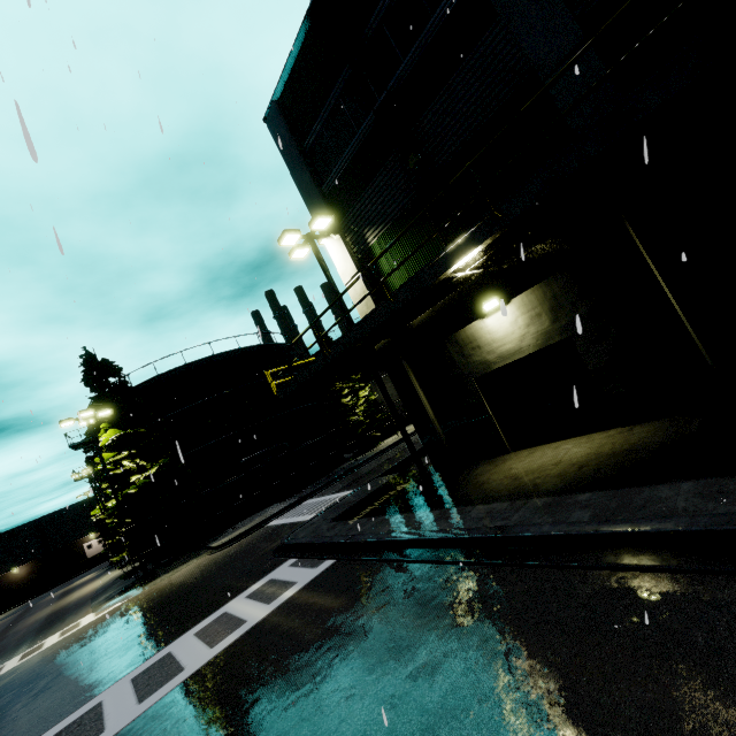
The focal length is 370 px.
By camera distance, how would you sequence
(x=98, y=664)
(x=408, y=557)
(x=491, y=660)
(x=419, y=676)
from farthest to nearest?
(x=98, y=664), (x=408, y=557), (x=419, y=676), (x=491, y=660)

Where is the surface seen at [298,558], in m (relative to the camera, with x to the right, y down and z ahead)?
(-2.16, 5.92, 11.44)

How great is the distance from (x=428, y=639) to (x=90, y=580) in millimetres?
51337

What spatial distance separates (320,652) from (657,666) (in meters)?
4.65

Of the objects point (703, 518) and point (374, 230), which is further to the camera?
point (374, 230)

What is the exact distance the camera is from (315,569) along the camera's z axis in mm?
9727

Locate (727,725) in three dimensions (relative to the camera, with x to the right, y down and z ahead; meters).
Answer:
(2.54, 2.53, 2.61)

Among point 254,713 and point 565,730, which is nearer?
point 565,730

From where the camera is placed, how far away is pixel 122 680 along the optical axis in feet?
28.2

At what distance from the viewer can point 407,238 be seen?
11.4 metres

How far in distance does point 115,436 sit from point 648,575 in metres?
25.6

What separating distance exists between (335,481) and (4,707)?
1628cm

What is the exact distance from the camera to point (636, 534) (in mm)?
4664

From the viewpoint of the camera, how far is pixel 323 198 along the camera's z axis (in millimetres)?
13297

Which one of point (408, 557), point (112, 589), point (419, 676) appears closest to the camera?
point (419, 676)

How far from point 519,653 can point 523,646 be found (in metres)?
0.10

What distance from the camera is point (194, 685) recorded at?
6.72m

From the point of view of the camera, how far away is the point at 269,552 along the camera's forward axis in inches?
551

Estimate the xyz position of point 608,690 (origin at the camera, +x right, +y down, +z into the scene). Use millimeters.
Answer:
(2105, 2818, 3215)

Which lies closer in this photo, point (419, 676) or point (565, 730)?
point (565, 730)

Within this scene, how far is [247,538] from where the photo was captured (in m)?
19.2

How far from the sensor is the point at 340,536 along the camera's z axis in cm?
1052

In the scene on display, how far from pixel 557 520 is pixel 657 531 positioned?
1516 mm
